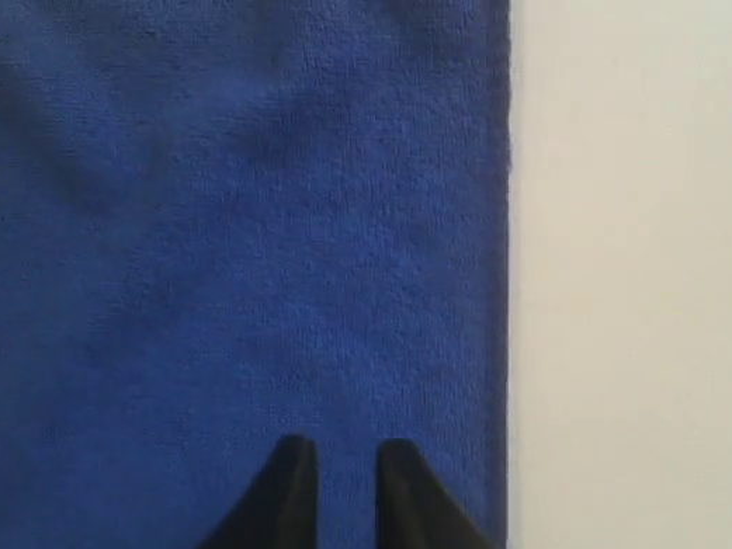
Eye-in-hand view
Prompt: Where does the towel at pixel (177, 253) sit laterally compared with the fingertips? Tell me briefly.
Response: Roughly 4.2 cm to the left for the towel at pixel (177, 253).

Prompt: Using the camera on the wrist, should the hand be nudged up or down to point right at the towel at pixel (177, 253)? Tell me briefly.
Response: It has to go up to point at the towel at pixel (177, 253).

